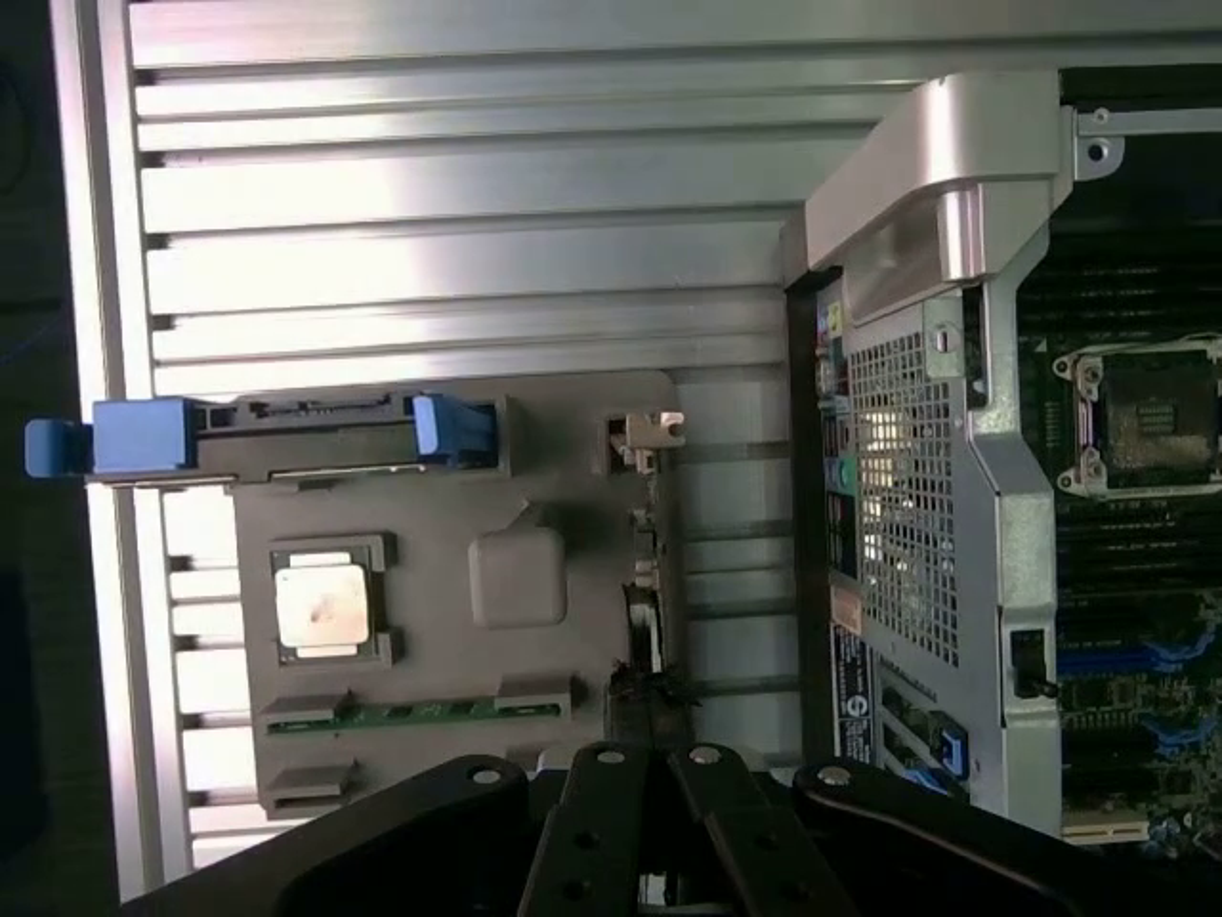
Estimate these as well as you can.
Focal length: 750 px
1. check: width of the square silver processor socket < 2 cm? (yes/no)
no
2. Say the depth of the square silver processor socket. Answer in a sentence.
Seen from the camera, the square silver processor socket lies at a depth of 35.2 cm.
